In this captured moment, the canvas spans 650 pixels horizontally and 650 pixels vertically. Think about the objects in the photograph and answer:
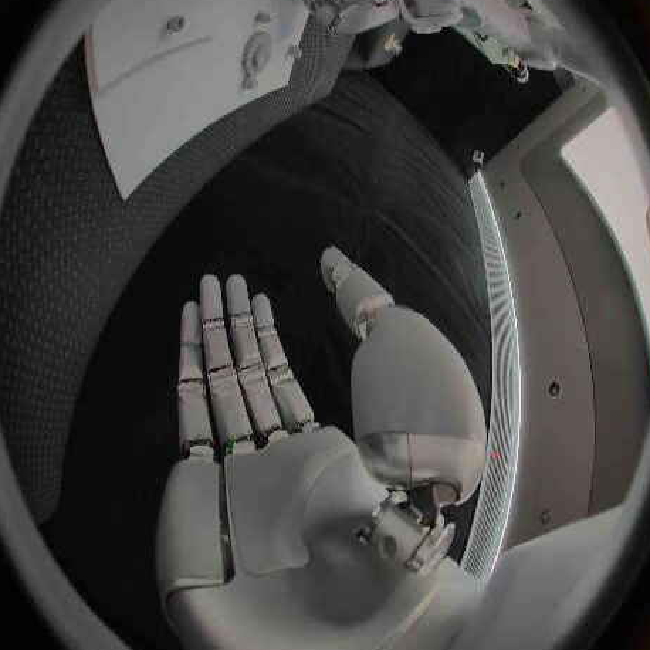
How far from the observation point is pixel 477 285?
0.658 m

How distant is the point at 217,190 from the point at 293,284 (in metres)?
0.174

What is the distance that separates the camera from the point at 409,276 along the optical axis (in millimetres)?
452

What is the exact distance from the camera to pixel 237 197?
0.267 meters

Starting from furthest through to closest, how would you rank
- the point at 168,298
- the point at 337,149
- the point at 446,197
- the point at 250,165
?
the point at 446,197
the point at 337,149
the point at 250,165
the point at 168,298

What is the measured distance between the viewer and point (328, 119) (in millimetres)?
437

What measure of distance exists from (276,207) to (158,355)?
10.32 inches

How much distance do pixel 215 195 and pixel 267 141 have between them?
0.179 m

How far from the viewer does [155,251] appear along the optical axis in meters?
0.179

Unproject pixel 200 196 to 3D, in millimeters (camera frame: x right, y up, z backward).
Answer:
(-184, 152, -224)

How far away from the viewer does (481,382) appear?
1.768ft

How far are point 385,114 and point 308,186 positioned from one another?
2.125ft

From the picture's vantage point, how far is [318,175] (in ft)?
1.230

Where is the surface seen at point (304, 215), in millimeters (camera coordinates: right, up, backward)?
(-38, 166, -339)

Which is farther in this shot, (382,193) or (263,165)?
(382,193)

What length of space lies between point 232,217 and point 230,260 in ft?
0.194

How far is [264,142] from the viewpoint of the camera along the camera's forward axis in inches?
12.46

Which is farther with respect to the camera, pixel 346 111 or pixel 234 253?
pixel 346 111

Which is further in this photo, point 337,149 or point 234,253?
point 337,149

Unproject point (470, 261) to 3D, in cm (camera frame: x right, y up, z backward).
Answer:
(62.0, 21.0, -66.5)

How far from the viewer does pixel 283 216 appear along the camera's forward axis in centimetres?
31.5

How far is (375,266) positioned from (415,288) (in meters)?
0.129

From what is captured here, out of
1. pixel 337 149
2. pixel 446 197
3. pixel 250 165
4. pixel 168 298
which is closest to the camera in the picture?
pixel 168 298
